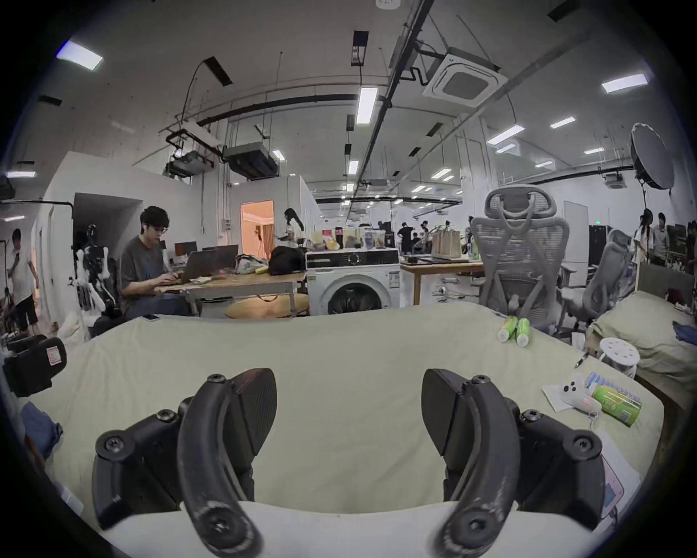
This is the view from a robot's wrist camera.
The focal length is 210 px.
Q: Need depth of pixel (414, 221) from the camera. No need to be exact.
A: 7.7 meters
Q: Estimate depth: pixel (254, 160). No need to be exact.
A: 4.4 meters
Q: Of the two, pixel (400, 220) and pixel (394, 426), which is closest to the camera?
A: pixel (394, 426)
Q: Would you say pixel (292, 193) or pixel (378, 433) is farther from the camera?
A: pixel (292, 193)
